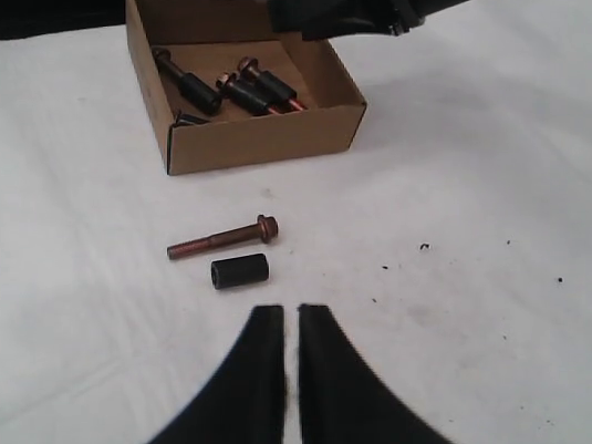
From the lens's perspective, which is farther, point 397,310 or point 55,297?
point 397,310

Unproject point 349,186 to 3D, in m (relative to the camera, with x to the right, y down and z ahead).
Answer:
(0.041, -0.027, 0.416)

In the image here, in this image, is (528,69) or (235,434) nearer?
(235,434)

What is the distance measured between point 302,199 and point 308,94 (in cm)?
11.7

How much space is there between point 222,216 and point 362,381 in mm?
294

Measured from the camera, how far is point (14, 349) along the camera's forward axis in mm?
292

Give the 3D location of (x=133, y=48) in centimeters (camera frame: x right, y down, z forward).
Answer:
(-13.0, -13.9, 42.9)

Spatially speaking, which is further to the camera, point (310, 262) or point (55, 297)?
point (310, 262)

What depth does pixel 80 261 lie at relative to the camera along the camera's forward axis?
32.9cm

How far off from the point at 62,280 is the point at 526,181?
0.37 m

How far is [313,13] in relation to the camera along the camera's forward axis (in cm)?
32.0

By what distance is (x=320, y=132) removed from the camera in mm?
403

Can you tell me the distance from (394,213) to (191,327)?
0.17m

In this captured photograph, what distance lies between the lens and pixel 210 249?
0.35 meters

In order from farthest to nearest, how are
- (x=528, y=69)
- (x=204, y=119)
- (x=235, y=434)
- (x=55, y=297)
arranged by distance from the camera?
(x=528, y=69) > (x=204, y=119) > (x=55, y=297) > (x=235, y=434)

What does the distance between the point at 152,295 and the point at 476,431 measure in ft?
0.67

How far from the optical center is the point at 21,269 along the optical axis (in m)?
0.32

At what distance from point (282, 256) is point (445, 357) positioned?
0.391 feet

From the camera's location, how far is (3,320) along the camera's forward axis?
0.981 ft

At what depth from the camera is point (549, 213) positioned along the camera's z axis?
44.6 centimetres

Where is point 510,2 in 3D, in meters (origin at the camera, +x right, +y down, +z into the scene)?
(0.257, -0.263, 0.654)

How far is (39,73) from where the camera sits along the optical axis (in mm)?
414

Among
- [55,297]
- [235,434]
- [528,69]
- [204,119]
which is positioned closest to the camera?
[235,434]
